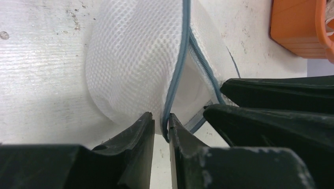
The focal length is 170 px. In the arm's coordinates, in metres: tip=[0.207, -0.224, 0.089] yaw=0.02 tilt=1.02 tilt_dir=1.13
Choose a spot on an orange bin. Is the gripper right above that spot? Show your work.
Orange bin: pixel (295, 27)
Spot straight below the gripper: (125, 108)
Offset right in the image ≈ 0.336 m
Offset up in the image ≈ 0.155 m
Image right, in the arm's axes = (cos(yaw), sin(yaw)) = (cos(0.02), sin(0.02)) = (1.000, 0.020)
Image up, in the arm's axes = (-sin(yaw), cos(yaw)) = (-0.020, 1.000)
Move = offset right × image right + offset up × image up = 0.336 × (1.000, 0.020) + 0.155 × (-0.020, 1.000) = (0.333, 0.162) m
New position = tip + move = (0.207, -0.224) + (0.333, 0.162) = (0.540, -0.062) m
Distance to move = √(0.333² + 0.162²) = 0.370 m
Lined up (within 0.02 m)? 0.370 ≥ 0.02, so no
